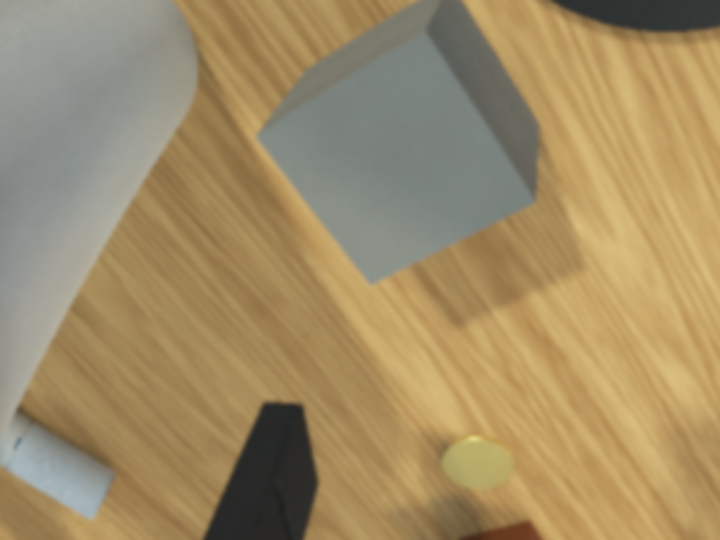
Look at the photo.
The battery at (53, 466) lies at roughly 262 mm from the camera.
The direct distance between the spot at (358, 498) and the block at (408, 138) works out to 146 mm.
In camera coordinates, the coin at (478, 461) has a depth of 244 mm.
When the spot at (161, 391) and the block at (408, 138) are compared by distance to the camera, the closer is the block at (408, 138).
